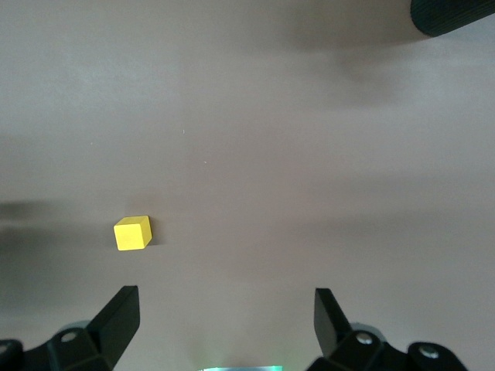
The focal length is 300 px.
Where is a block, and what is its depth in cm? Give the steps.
Location: (134, 233)
Endpoints: (115, 235), (152, 231)
Apparent size = sqrt((152 - 115)^2 + (235 - 231)^2) = 37 px
True size ≈ 6.8 cm
Depth = focal length * true size / apparent size = 300 * 6.8 / 37 = 55.1 cm
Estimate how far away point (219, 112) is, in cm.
54.4
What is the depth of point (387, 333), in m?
0.65
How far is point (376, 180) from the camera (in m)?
0.57
